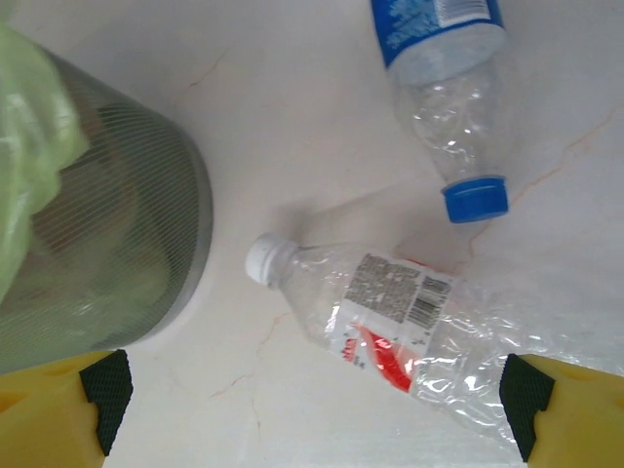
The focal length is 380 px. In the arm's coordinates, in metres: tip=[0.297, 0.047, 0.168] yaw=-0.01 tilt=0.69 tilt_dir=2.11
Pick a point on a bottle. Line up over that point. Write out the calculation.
Bottle: at (406, 322)
Where the gripper would land: (393, 325)
Error right in the picture: about 0.006 m
Error up in the picture: about 0.002 m
Picture right, in the arm's axes = (cos(yaw), sin(yaw)) = (cos(-0.01), sin(-0.01)) = (1.000, -0.010)
Picture up, in the arm's axes = (-sin(yaw), cos(yaw)) = (0.010, 1.000)
Move = error right * picture right + error up * picture up = 0.006 * (1.000, -0.010) + 0.002 * (0.010, 1.000) = (0.006, 0.002) m
Goal = tip + move = (0.297, 0.047) + (0.006, 0.002) = (0.303, 0.049) m
Distance to move = sqrt(0.006^2 + 0.002^2) = 0.006 m
Already lined up (within 0.02 m)? 0.006 < 0.02, so yes
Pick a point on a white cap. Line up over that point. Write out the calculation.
White cap: at (269, 246)
Where the gripper would land: (393, 325)
Error right in the picture: about -0.078 m
Error up in the picture: about 0.041 m
Picture right, in the arm's axes = (cos(yaw), sin(yaw)) = (cos(-0.01), sin(-0.01)) = (1.000, -0.010)
Picture up, in the arm's axes = (-sin(yaw), cos(yaw)) = (0.010, 1.000)
Move = error right * picture right + error up * picture up = -0.078 * (1.000, -0.010) + 0.041 * (0.010, 1.000) = (-0.078, 0.042) m
Goal = tip + move = (0.297, 0.047) + (-0.078, 0.042) = (0.219, 0.089) m
Distance to move = sqrt((-0.078)^2 + 0.042^2) = 0.089 m
Already lined up (within 0.02 m)? 0.089 >= 0.02, so no
